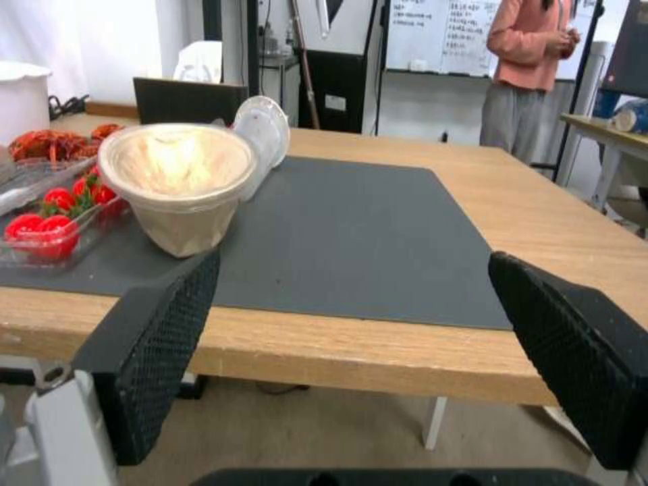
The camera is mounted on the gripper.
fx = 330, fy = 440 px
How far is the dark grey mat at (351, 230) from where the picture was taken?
roughly 37.4 cm
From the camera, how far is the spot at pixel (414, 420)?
roughly 111.9 cm
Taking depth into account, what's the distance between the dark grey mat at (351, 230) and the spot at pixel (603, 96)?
roughly 134.7 cm
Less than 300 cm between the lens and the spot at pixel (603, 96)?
yes
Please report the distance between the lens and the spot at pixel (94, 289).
roughly 26.5 cm
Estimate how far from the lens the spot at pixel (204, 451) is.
roughly 97.7 cm
